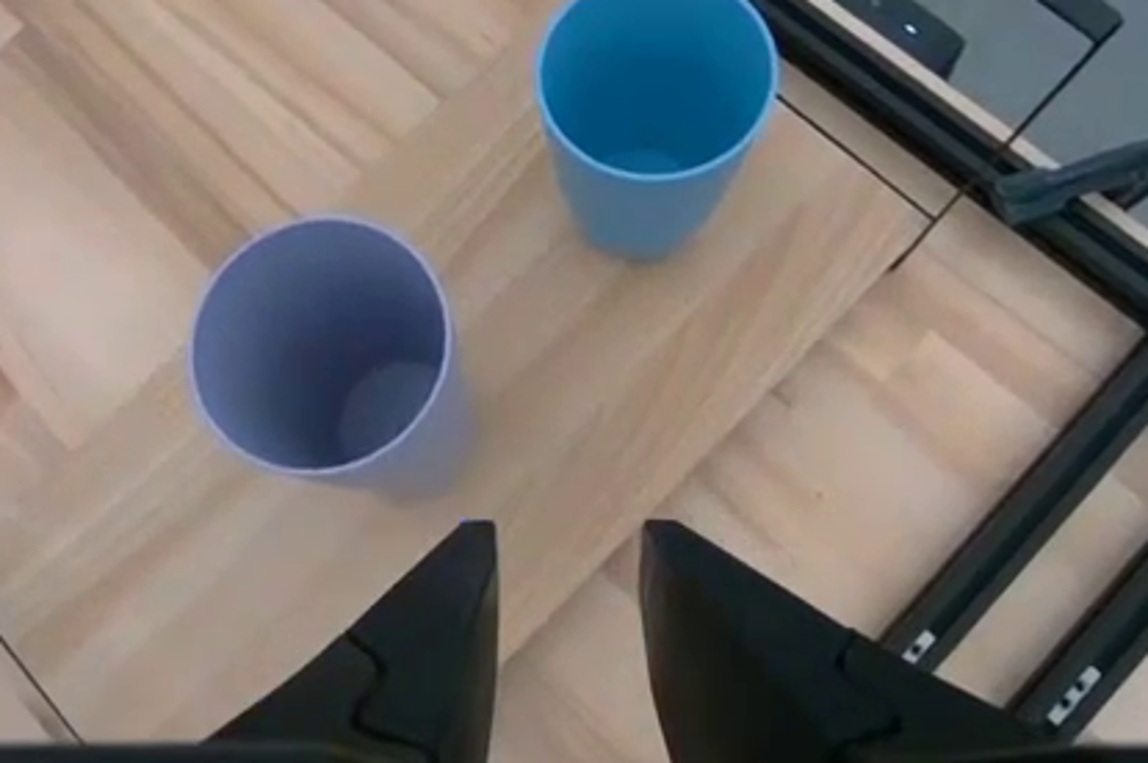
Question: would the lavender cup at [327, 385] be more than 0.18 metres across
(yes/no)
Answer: No

